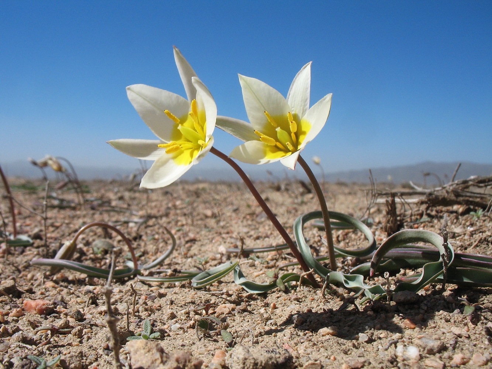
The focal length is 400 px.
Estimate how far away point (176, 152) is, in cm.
19.4
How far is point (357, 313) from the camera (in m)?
0.187
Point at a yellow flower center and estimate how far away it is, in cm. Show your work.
Pixel: (187, 135)
Endpoints: (178, 164), (196, 100)
Size in pixels = sqrt((196 - 178)^2 + (164 - 100)^2) = 66 px
Real size ≈ 3.2 cm
Distance from the camera = focal length * real size / size in pixels = 400 * 3.2 / 66 = 19.4 cm
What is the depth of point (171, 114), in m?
0.194
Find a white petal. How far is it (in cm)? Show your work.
Pixel: (206, 105)
Endpoints: (197, 77), (211, 136)
Size in pixels = sqrt((211 - 197)^2 + (136 - 77)^2) = 61 px
Real size ≈ 2.6 cm
Distance from the camera = focal length * real size / size in pixels = 400 * 2.6 / 61 = 17.0 cm
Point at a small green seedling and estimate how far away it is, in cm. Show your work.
Pixel: (145, 333)
Endpoints: (126, 339), (159, 332)
Size in pixels = sqrt((159 - 126)^2 + (339 - 332)^2) = 34 px
Real size ≈ 1.5 cm
Distance from the camera = focal length * real size / size in pixels = 400 * 1.5 / 34 = 17.6 cm
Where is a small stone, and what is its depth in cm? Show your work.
Pixel: (38, 306)
Endpoints: (23, 305), (53, 308)
Size in pixels = sqrt((53 - 23)^2 + (308 - 305)^2) = 30 px
Real size ≈ 1.6 cm
Distance from the camera = focal length * real size / size in pixels = 400 * 1.6 / 30 = 21.3 cm
